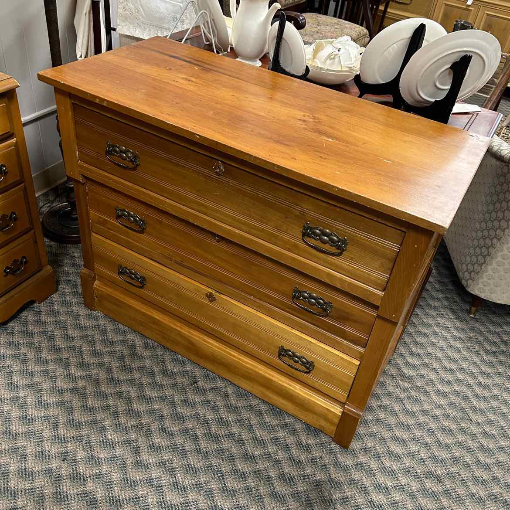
The white plate near x=438, y=62 lies at roughly 2.06 m from the camera.
The real-world length of the white plate near x=438, y=62 comes to approximately 0.30 m.
